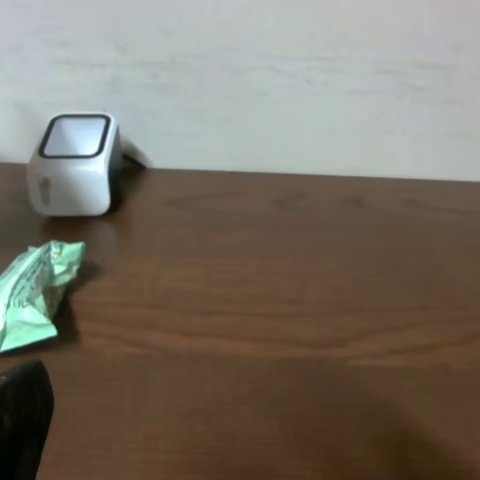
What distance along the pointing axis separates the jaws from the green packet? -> approximately 0.174 m
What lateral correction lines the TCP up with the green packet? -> 0.178 m left
